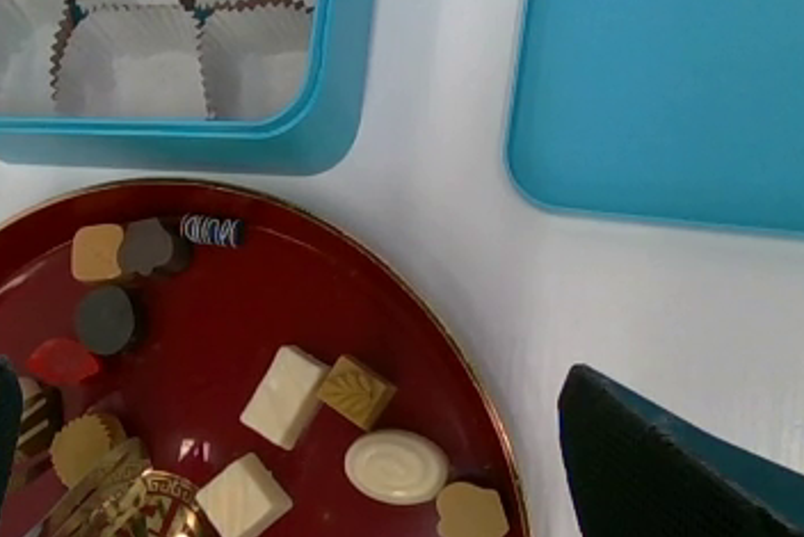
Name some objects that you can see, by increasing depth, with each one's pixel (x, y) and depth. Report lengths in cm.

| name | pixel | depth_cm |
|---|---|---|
| white chocolate | [391, 467] | 32.1 |
| caramel-colored candy | [352, 389] | 32.6 |
| white chocolate | [286, 401] | 33.3 |
| white paper candy cup | [254, 62] | 36.6 |
| caramel-colored candy | [97, 247] | 37.2 |
| red candy | [55, 362] | 37.3 |
| white paper candy cup | [140, 62] | 38.7 |

